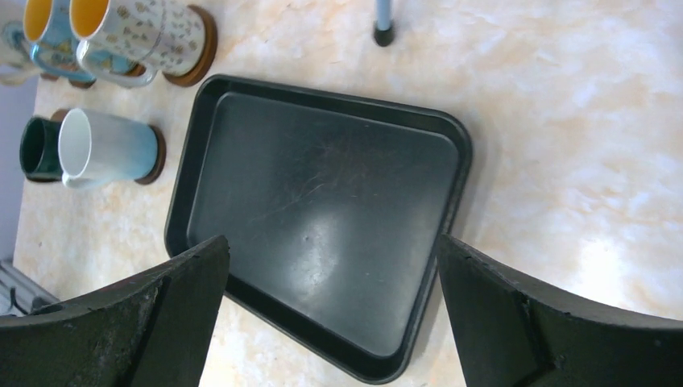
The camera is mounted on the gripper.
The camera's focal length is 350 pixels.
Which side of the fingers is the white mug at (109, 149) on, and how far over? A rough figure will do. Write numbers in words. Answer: left two hundred eighty-eight millimetres
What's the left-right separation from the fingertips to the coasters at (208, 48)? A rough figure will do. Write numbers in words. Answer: left one hundred sixty-eight millimetres
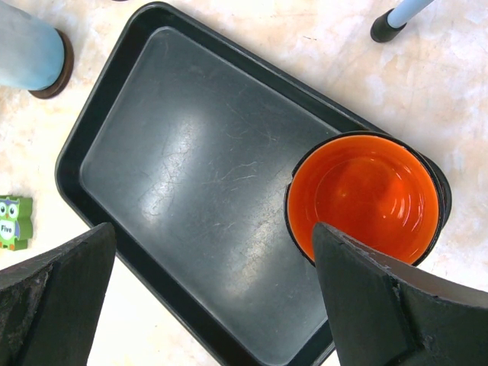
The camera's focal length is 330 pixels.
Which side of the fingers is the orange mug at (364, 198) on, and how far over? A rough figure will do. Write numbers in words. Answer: right one hundred eighteen millimetres
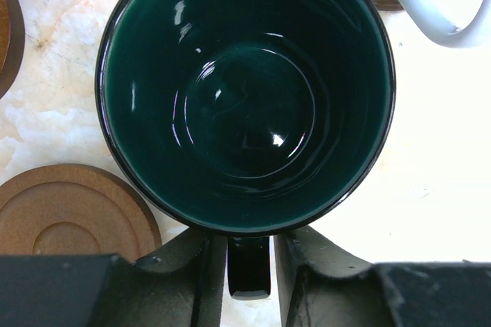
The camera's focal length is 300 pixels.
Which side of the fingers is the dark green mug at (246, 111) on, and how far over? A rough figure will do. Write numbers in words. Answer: left two millimetres
